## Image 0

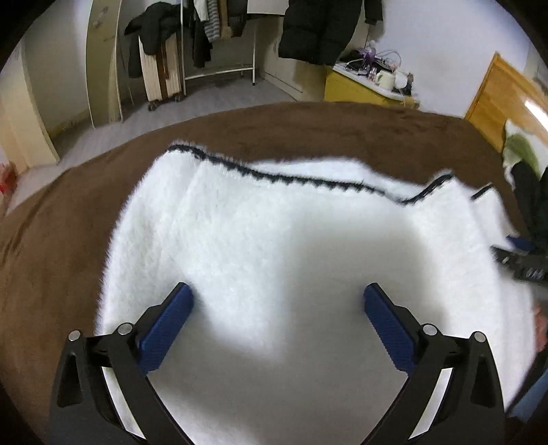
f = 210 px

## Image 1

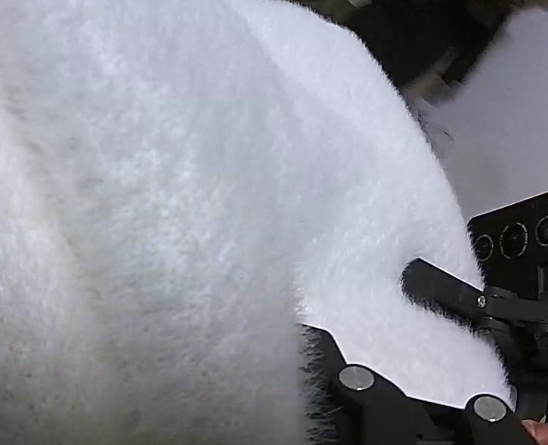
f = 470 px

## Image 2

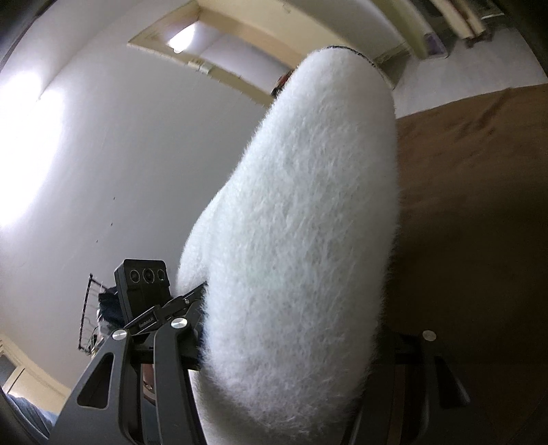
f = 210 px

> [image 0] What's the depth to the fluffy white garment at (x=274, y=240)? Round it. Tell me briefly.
Estimated at 0.13 meters.
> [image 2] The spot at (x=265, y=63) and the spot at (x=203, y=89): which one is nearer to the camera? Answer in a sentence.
The closer one is the spot at (x=203, y=89).
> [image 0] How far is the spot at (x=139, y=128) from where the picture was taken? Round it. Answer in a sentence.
It's 1.03 meters away.
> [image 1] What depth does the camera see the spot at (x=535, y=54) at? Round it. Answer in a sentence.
The camera is 1.78 meters from the spot at (x=535, y=54).
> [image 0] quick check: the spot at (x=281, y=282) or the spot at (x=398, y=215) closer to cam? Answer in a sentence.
It looks like the spot at (x=281, y=282) is nearer.
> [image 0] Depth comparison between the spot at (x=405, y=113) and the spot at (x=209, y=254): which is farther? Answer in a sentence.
The spot at (x=405, y=113) is further away.
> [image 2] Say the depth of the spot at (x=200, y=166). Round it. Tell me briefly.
1.37 meters or so.
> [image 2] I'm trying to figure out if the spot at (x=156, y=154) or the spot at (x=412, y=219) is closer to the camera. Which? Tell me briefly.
The spot at (x=412, y=219), I think.
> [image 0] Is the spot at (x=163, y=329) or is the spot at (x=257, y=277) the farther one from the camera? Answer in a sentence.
The spot at (x=257, y=277) is further.
